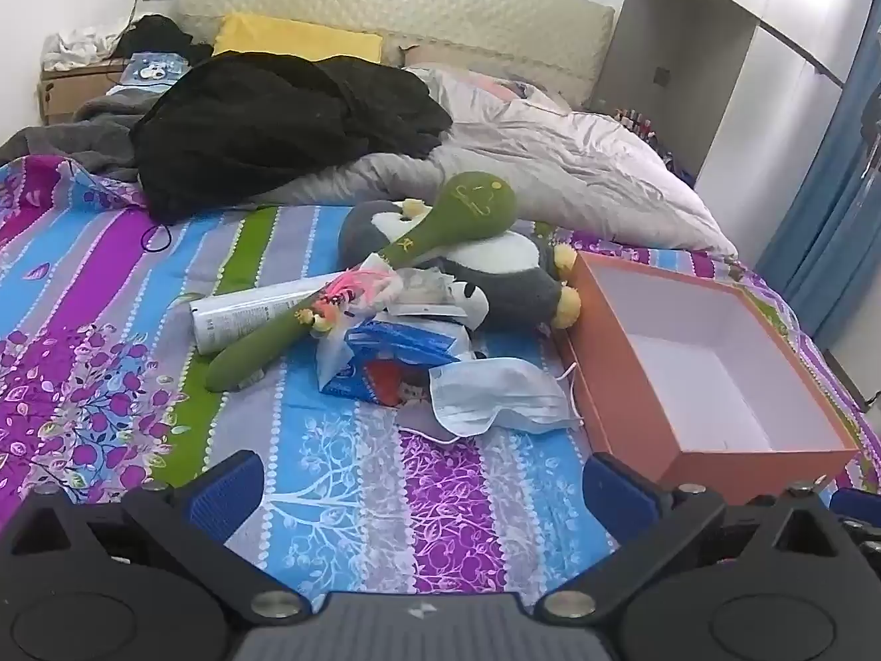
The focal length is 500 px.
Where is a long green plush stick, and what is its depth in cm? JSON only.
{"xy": [399, 256], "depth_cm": 56.5}
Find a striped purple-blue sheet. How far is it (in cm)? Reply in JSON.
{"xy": [94, 296], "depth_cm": 52.0}
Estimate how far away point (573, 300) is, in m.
0.58
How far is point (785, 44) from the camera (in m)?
1.42
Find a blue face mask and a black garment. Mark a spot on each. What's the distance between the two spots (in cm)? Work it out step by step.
Blue face mask: at (495, 396), depth ≈ 48.8 cm
Black garment: at (286, 116), depth ≈ 68.2 cm
Offset across the image ≈ 48.3 cm
Depth offset = 68.2 - 48.8 = 19.4 cm
Distance = √(offset across the image² + depth offset²) = √(48.3² + 19.4²) = 52.1 cm
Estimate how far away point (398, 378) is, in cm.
50.9
